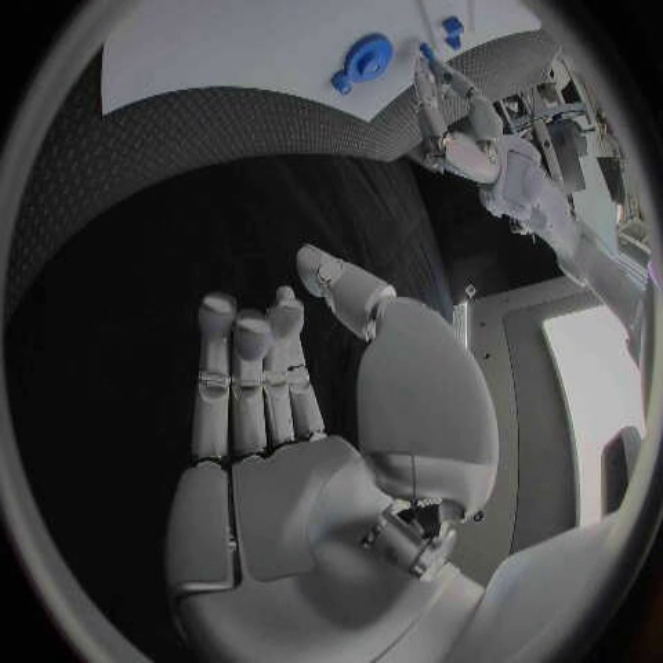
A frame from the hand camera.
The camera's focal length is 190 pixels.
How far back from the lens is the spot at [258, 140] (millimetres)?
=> 191
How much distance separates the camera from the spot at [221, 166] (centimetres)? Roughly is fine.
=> 19
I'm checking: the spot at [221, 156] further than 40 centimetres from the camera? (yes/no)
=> No.
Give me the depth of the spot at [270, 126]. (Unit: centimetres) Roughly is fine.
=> 18
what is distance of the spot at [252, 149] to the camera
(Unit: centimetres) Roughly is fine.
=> 20
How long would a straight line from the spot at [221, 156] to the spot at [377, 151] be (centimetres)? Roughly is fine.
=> 48
